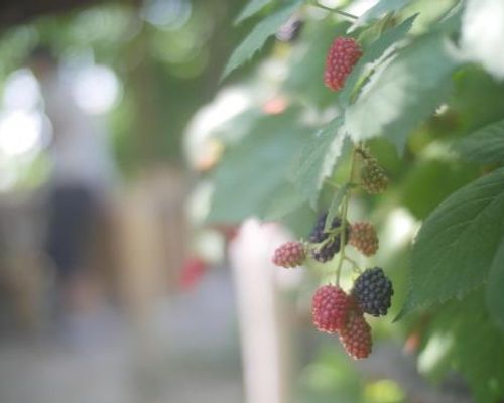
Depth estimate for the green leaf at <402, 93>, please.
535 millimetres
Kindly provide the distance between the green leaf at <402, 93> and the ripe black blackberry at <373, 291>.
124 millimetres
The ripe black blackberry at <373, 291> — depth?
629 millimetres
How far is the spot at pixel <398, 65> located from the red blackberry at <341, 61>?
66 millimetres
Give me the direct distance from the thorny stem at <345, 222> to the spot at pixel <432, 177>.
217 millimetres
